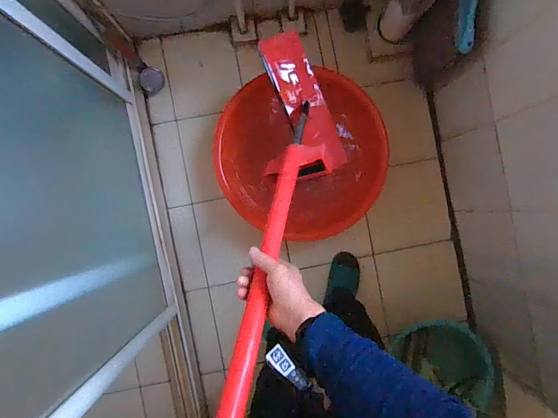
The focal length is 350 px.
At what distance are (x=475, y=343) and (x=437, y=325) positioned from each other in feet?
0.429

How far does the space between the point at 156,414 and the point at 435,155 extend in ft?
4.148

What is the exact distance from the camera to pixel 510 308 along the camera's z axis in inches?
40.06

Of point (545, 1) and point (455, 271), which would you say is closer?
point (545, 1)

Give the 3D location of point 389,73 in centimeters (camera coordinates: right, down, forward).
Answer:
(38.3, -46.9, 121.5)

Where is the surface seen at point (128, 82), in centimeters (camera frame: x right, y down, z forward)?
(-47.4, -40.0, 114.0)

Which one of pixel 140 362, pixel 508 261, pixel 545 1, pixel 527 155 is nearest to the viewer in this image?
pixel 545 1

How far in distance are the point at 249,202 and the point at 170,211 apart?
0.265 metres

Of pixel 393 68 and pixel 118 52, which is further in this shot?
pixel 393 68

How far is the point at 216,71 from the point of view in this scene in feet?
3.860

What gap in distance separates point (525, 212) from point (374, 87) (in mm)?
646

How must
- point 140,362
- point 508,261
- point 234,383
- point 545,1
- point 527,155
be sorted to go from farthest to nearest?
1. point 140,362
2. point 508,261
3. point 527,155
4. point 545,1
5. point 234,383

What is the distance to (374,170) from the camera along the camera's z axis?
106.2 centimetres

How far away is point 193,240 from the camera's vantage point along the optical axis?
117.5 centimetres

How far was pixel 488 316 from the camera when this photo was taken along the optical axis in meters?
1.114

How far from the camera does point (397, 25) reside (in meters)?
1.125

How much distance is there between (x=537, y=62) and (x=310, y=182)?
621mm

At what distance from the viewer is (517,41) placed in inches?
31.51

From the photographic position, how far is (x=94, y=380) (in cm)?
65.0

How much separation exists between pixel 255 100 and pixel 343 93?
12.19 inches

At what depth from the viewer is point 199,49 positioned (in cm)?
113.8

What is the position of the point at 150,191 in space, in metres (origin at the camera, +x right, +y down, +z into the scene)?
(-0.400, -0.054, 1.118)

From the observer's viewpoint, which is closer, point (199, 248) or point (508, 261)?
point (508, 261)
